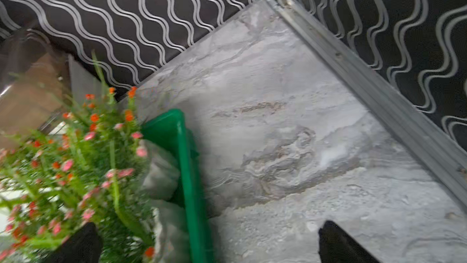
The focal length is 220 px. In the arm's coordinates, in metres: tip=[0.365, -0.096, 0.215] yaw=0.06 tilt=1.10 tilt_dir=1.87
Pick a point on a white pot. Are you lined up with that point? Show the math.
White pot: pixel (159, 182)
Where the gripper would land if it went straight down: (292, 256)
Offset right in the image ~ -0.154 m
Offset up in the image ~ 0.081 m
Image right, in the arm's axes = (cos(yaw), sin(yaw)) = (cos(0.06), sin(0.06)) = (0.998, 0.060)
Image up, in the arm's axes = (-sin(yaw), cos(yaw)) = (-0.060, 0.998)
Move = offset right * image right + offset up * image up = -0.154 * (0.998, 0.060) + 0.081 * (-0.060, 0.998) = (-0.159, 0.072) m
New position = tip + move = (0.365, -0.096) + (-0.159, 0.072) = (0.206, -0.024) m
Distance to move = sqrt((-0.159)**2 + 0.072**2) = 0.175 m
Lined up (within 0.02 m)? 0.175 >= 0.02, so no
